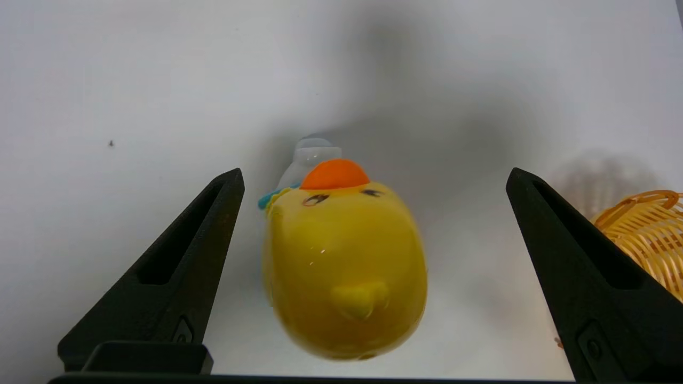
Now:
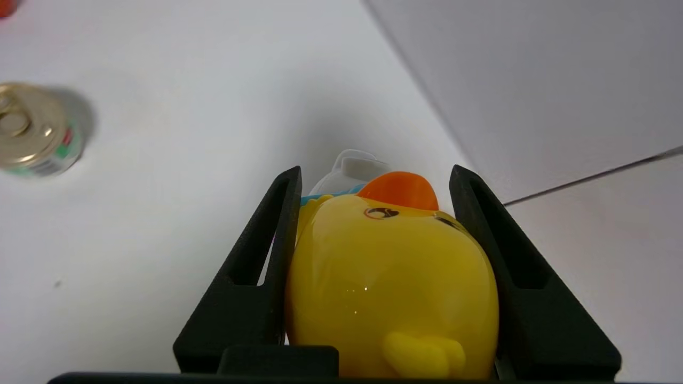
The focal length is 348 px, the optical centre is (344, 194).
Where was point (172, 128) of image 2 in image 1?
out of view
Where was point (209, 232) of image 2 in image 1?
[323, 121]
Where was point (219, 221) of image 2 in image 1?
[339, 108]
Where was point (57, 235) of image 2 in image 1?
[122, 74]
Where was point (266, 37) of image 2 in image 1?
out of view
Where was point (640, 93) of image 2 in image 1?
out of view
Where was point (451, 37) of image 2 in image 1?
out of view
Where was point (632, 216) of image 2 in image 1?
out of view
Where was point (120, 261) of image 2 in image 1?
[200, 132]
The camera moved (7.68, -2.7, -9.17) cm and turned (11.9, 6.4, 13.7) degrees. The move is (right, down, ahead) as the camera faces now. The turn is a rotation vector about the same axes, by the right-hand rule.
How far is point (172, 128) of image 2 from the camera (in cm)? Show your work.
Match in image 1: out of view, so can't triangulate
Depth by eye ≈ 31.4 cm
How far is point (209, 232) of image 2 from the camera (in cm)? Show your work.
Match in image 1: (323, 121)
Lens distortion: small
With the camera's turn undone = (323, 121) rotated by (-11.9, -6.4, -13.7) degrees = (276, 205)
Parallax in x = 276 - 209 = 67 px
Pixels from centre = 276 - 344 = -68 px
Depth = (focal length × move right - pixels from centre × move ahead) / parallax = (348 × 7.68 - (-68) × (-9.17)) / 67 = (2672.64 - 623.56) / 67 = 2049.08 / 67 = 30.6 cm
